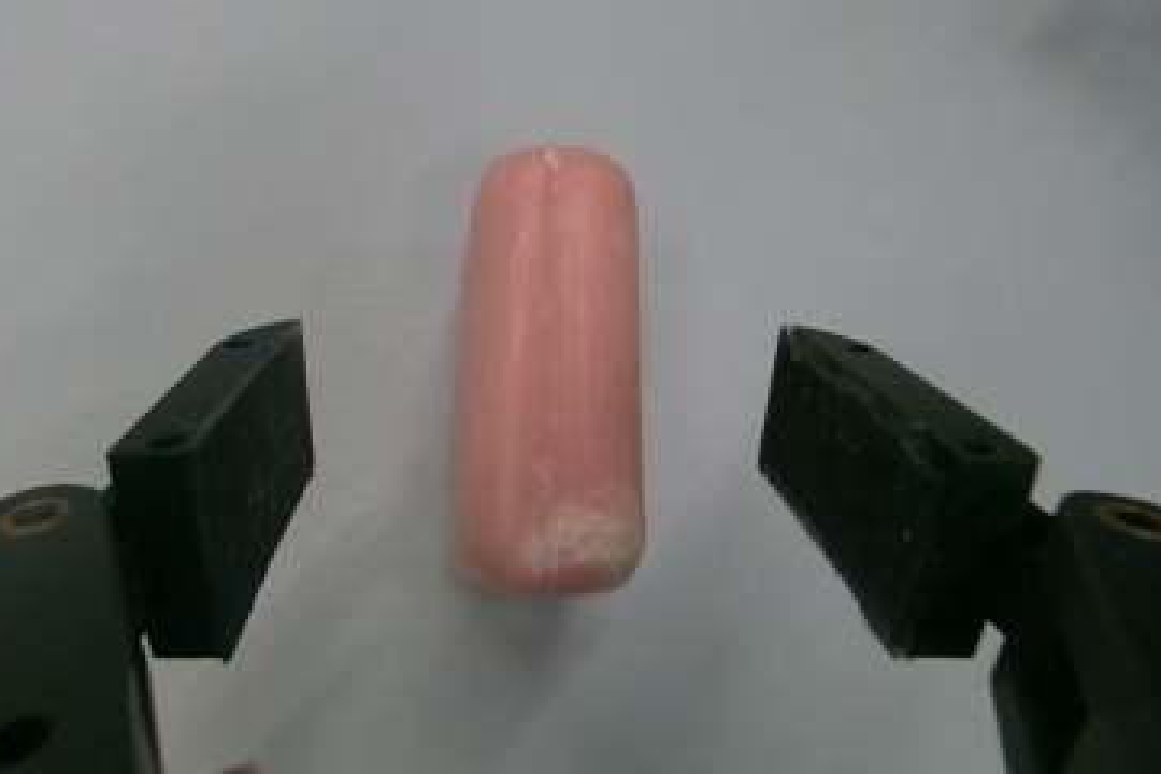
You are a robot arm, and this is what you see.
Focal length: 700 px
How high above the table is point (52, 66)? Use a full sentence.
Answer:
Point (52, 66) is 0.0 inches above the table.
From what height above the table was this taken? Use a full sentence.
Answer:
The camera is 6.3 inches above the table.
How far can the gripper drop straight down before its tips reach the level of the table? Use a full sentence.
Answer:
The fingertips are 2.3 inches off the table.
